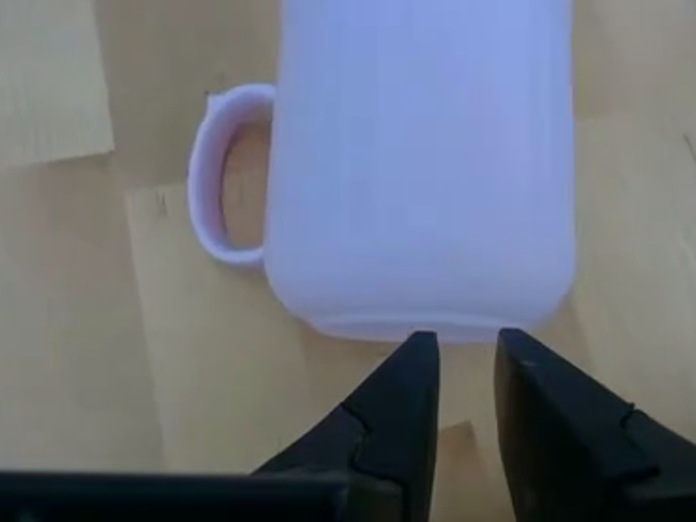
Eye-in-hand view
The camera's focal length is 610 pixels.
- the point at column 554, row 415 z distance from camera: 7 cm
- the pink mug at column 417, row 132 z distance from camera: 13 cm
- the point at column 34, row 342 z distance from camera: 20 cm
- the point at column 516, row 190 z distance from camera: 13 cm
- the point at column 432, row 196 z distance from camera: 13 cm
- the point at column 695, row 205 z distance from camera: 22 cm
